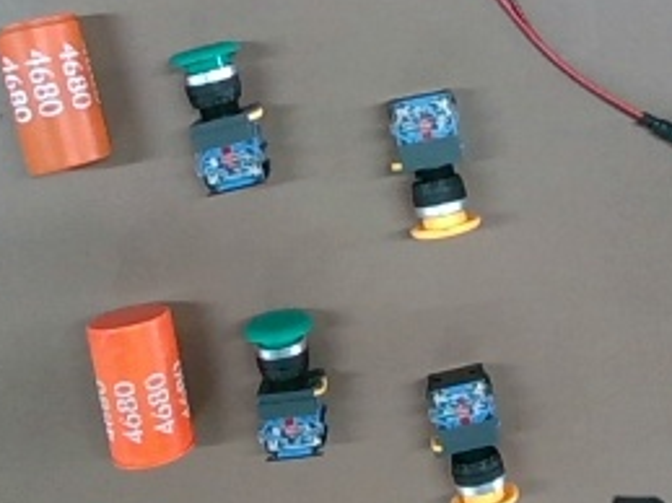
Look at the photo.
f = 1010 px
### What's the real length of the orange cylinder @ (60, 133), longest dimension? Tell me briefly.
Tip to tip, the orange cylinder @ (60, 133) measures about 79 millimeters.

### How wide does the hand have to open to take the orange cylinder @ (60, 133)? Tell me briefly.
Width-wise, the orange cylinder @ (60, 133) comes in at 44 millimeters.

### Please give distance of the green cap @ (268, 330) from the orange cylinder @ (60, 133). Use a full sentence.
In the real scene, the green cap @ (268, 330) and the orange cylinder @ (60, 133) are separated by 153 millimeters, point to point.

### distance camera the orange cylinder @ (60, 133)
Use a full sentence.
Seen from the camera, the orange cylinder @ (60, 133) lies at a depth of 525 millimeters.

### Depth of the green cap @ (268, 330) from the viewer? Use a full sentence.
The camera's distance to the green cap @ (268, 330) comes out to 551 millimeters.

